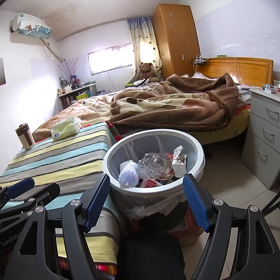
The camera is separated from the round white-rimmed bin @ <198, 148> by 0.28 metres.
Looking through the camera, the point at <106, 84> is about 2.66 metres away.
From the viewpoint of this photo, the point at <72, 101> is 2.36 metres away.
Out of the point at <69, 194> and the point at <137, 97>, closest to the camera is the point at <69, 194>.
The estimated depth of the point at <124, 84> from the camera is 2.46 metres.
